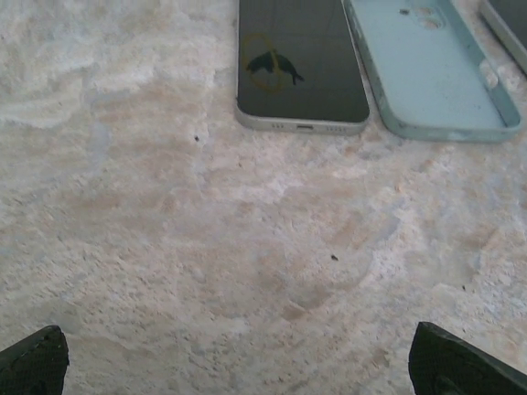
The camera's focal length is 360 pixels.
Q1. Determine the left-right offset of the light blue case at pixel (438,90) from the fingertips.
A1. Right 11.8 cm.

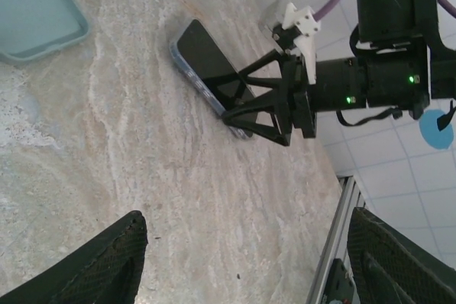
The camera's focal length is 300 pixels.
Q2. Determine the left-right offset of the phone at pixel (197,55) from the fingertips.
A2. Left 5.4 cm.

